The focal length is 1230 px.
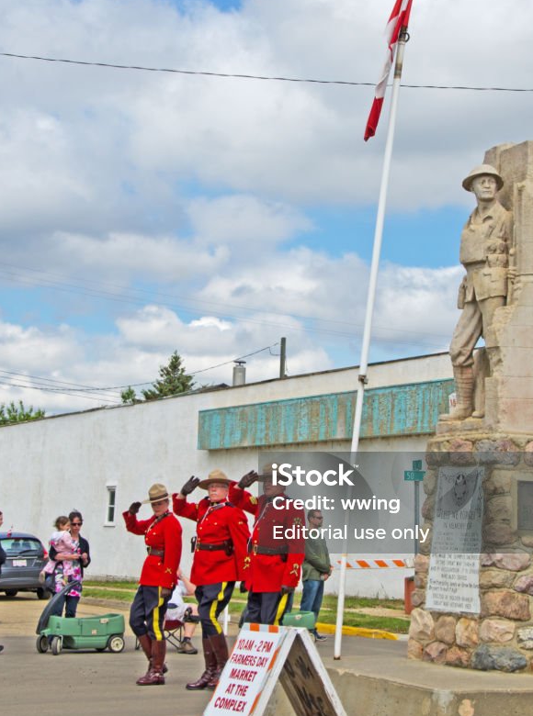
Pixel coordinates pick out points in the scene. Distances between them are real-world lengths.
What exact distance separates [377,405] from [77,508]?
15492 mm

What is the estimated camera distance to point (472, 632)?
9.96 meters

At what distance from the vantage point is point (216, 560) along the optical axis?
36.6 ft

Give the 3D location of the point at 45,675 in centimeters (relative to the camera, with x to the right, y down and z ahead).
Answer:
(-237, 341, 1326)

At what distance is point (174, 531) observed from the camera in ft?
38.1

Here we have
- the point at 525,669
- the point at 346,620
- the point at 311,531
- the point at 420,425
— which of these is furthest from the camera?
the point at 420,425

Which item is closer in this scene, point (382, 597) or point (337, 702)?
point (337, 702)

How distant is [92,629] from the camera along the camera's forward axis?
16.0 meters

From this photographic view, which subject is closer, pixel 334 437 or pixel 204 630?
pixel 204 630

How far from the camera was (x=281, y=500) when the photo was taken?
1139 cm

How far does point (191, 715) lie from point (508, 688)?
112 inches

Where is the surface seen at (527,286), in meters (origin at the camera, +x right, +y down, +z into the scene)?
(2.28, -0.62, 10.68)

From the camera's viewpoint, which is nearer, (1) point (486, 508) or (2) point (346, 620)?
(1) point (486, 508)

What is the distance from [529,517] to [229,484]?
2.89 meters

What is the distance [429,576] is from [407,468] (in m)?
14.0

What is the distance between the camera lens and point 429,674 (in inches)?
367

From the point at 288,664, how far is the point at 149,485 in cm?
2609

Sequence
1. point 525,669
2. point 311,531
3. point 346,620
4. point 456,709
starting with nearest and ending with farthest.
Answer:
1. point 456,709
2. point 525,669
3. point 311,531
4. point 346,620

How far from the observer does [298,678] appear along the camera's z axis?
29.2 ft

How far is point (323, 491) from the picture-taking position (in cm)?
2049

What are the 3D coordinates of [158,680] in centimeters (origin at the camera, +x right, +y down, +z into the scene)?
(-106, 318, 1212)

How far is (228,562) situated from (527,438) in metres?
2.92

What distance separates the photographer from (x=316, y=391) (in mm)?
29696
